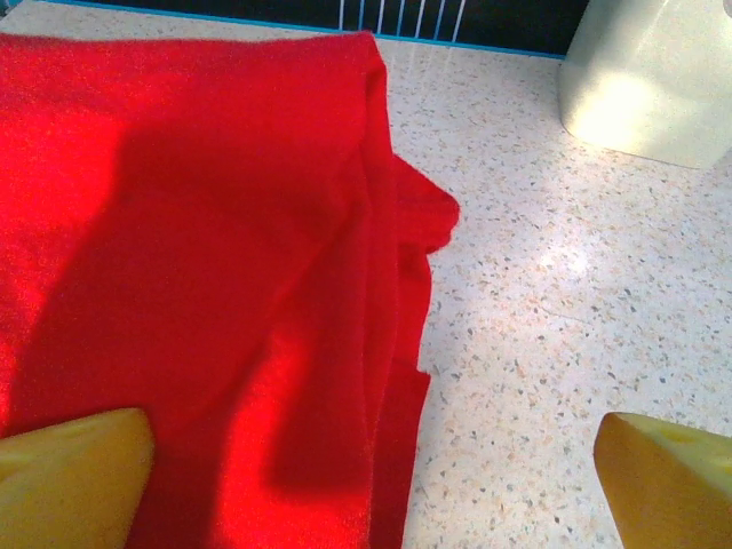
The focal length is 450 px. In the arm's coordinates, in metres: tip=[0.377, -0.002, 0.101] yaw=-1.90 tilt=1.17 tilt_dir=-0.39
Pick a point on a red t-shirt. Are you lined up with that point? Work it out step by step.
Red t-shirt: pixel (184, 253)
Going straight down, the gripper lands at: (340, 521)
Error right in the picture ≈ -0.045 m
Error up in the picture ≈ 0.036 m
Picture right, in the arm's axes = (cos(yaw), sin(yaw)) = (cos(-1.90), sin(-1.90)) = (-0.323, -0.946)
Picture up, in the arm's axes = (-sin(yaw), cos(yaw)) = (0.946, -0.323)
Move = error right · picture right + error up · picture up = -0.045 · (-0.323, -0.946) + 0.036 · (0.946, -0.323) = (0.049, 0.031) m
New position = tip + move = (0.377, -0.002) + (0.049, 0.031) = (0.426, 0.029) m
Length of the move = √(0.049² + 0.031²) = 0.058 m
Lined up (within 0.02 m)? 0.058 ≥ 0.02, so no
